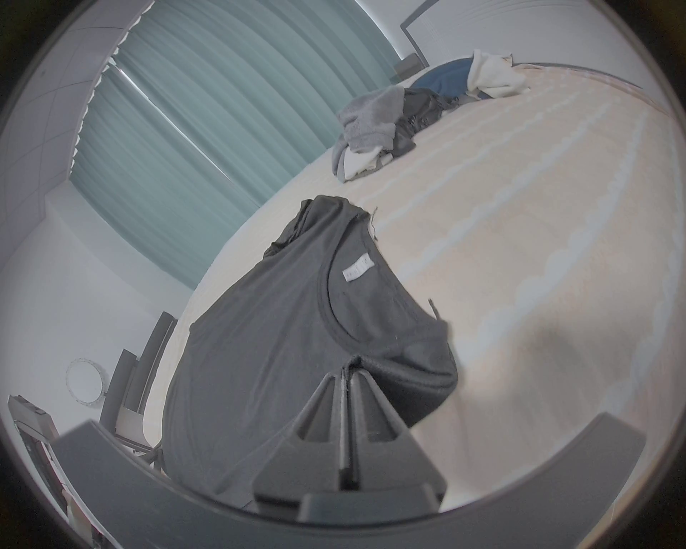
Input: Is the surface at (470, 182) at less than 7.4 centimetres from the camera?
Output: No.
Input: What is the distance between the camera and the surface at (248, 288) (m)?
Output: 0.33
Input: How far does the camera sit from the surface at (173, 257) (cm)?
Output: 185
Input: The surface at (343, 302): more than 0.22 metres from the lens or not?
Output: No.
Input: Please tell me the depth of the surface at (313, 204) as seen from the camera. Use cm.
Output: 30
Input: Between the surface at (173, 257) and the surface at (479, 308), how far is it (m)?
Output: 2.85
